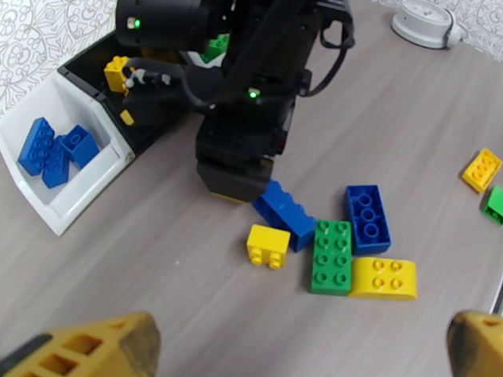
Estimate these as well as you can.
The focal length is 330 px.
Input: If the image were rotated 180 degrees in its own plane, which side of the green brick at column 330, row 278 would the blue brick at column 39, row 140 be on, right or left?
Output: right
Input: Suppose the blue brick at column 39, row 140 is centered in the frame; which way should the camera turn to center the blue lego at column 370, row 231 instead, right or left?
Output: right
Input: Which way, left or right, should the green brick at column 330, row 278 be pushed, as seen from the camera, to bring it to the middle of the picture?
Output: left
